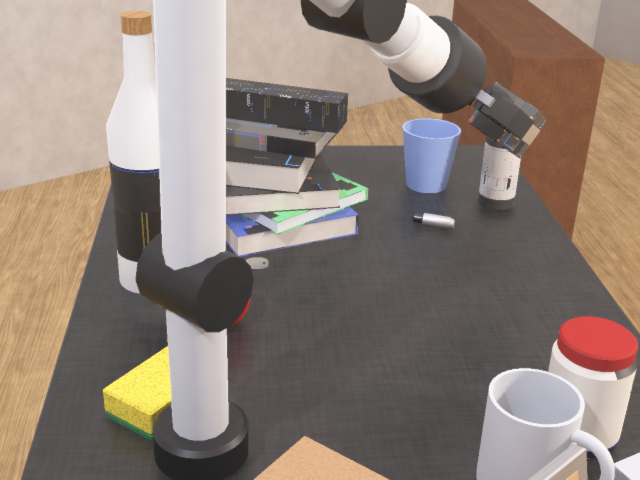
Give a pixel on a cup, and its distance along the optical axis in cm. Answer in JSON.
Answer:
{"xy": [429, 153], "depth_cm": 119.8}

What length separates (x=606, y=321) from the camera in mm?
749

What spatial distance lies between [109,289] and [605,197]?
2.479m

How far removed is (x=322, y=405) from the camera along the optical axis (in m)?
0.807

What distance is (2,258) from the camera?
2.583 m

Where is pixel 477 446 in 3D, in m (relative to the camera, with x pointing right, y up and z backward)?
(0.138, -0.181, -0.763)

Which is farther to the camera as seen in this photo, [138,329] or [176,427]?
[138,329]

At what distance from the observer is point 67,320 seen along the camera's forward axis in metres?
2.301

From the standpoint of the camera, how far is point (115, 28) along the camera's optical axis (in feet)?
9.935

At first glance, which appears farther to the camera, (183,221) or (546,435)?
(546,435)

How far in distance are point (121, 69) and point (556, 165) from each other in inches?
64.05

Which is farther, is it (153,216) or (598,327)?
(153,216)

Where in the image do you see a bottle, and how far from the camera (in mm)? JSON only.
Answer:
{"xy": [135, 148], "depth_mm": 890}

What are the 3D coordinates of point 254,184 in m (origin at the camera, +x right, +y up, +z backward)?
(-0.079, 0.067, -1.058)

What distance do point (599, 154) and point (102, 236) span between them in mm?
2777

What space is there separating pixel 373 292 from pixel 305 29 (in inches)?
106.86

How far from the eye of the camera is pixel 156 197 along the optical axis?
919 millimetres

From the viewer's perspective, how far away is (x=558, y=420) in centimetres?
72.2

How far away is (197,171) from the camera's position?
0.600 metres
